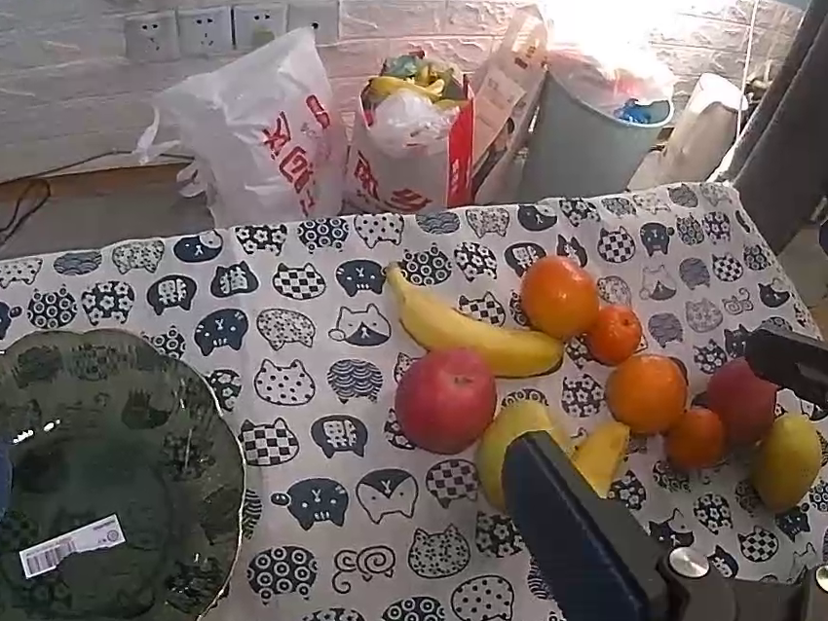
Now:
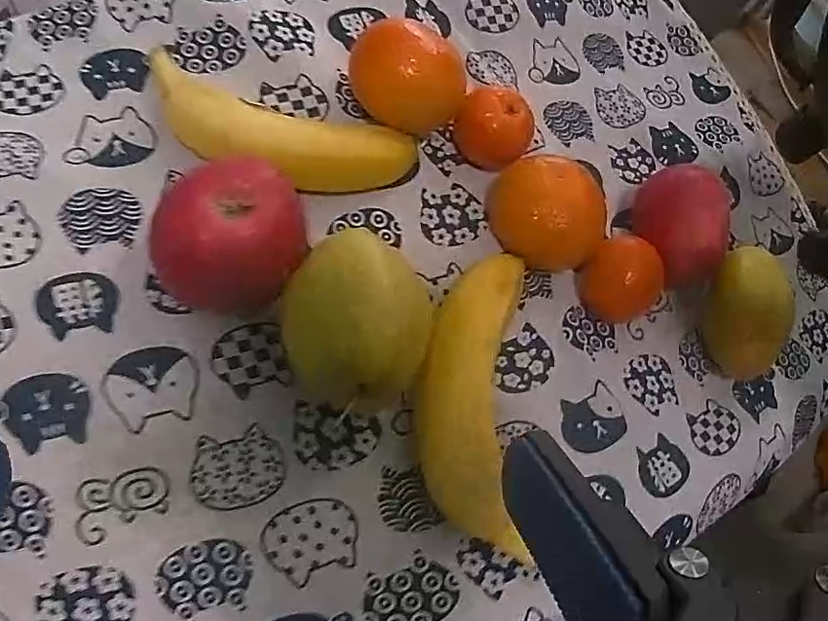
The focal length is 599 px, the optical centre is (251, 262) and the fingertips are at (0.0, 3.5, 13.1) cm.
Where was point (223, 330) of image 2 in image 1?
[434, 462]
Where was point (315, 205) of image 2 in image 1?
[498, 384]
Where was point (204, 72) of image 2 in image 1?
[422, 284]
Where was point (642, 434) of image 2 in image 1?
[704, 545]
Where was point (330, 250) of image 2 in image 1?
[512, 413]
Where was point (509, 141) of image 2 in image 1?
[624, 345]
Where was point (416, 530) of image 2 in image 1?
[552, 599]
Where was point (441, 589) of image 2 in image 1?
out of view
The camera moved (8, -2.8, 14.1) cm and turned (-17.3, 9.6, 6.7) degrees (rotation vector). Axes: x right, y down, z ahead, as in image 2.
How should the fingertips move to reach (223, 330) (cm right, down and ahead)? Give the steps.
In image 1: (434, 462)
Lens distortion: too large to triangulate
Estimated depth: about 28.0 cm
Right of the camera = (x - centre x) * depth / focal length = (223 - 251) * 28.0 / 599 = -1.3 cm
Down from the camera = (y - centre y) * depth / focal length = (330 - 262) * 28.0 / 599 = 3.2 cm
Offset = (right, down, depth) - fingertips = (-1.3, 3.2, 28.0) - (0.0, 3.5, 13.1) = (-1.3, -0.3, 14.9) cm
If I closed now, would that point be between the fingertips? no
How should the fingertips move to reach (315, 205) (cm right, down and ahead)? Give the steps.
In image 1: (498, 384)
Lens distortion: too large to triangulate
Estimated depth: about 31.6 cm
Right of the camera = (x - centre x) * depth / focal length = (315 - 251) * 31.6 / 599 = 3.4 cm
Down from the camera = (y - centre y) * depth / focal length = (205 - 262) * 31.6 / 599 = -3.0 cm
Offset = (right, down, depth) - fingertips = (3.4, -3.0, 31.6) - (0.0, 3.5, 13.1) = (3.4, -6.5, 18.5) cm
If I closed now, would that point be between the fingertips? no
